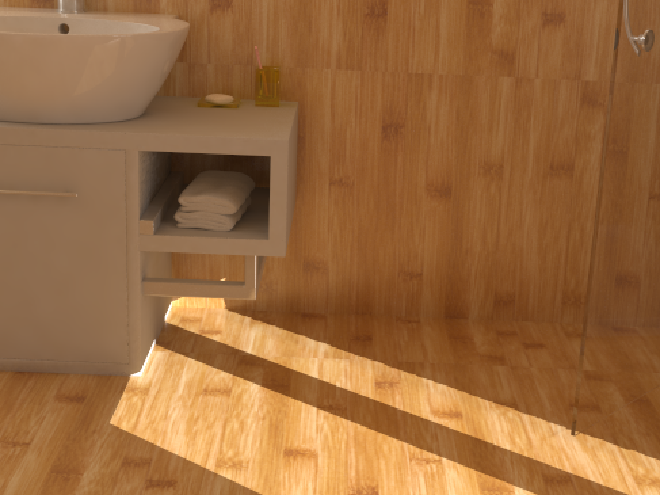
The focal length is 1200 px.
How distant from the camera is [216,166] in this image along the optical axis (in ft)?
10.3

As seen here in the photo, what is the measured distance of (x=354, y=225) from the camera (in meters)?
3.19

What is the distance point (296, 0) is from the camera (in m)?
3.03

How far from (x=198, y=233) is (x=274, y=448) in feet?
1.78

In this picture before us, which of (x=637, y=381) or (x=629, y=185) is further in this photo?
(x=637, y=381)

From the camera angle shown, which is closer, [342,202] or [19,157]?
[19,157]

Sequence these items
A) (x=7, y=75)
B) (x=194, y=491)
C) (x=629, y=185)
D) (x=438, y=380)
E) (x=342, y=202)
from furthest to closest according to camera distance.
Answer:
1. (x=342, y=202)
2. (x=438, y=380)
3. (x=7, y=75)
4. (x=629, y=185)
5. (x=194, y=491)

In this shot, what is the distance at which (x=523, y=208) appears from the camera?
3164 mm

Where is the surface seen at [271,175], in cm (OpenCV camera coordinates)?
(-13, -16, 264)

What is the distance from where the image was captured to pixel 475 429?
2575 millimetres

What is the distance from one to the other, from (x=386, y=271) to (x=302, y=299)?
24cm

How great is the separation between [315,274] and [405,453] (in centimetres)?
88

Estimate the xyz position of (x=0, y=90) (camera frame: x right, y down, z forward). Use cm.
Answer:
(-71, -34, 262)

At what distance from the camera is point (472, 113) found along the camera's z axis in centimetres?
310

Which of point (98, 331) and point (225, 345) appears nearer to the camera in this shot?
point (98, 331)

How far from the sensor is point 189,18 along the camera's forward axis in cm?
305

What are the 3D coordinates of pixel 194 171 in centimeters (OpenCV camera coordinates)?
(-35, -20, 315)

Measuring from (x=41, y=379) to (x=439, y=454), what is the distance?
0.94 metres

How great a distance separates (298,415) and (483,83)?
1022mm

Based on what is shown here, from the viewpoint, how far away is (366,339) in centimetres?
307

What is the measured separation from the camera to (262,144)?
8.61 feet

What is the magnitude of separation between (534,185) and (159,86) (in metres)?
1.02

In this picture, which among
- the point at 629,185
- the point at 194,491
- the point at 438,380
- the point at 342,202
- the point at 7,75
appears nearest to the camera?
the point at 194,491
